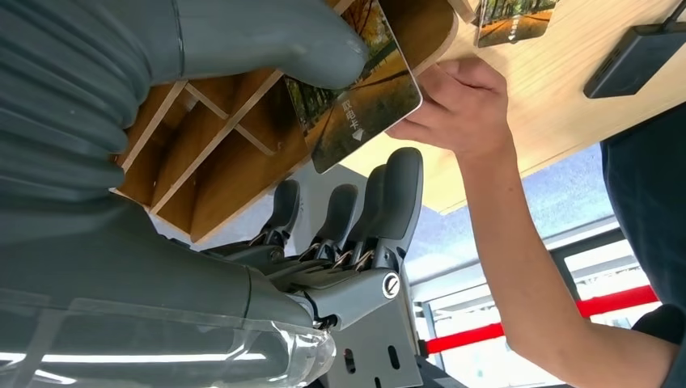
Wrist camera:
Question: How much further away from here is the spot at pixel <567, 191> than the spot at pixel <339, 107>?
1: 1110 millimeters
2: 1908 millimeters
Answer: 2

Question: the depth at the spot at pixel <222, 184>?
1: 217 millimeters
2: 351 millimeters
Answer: 1

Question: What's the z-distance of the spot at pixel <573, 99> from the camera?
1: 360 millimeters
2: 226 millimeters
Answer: 1

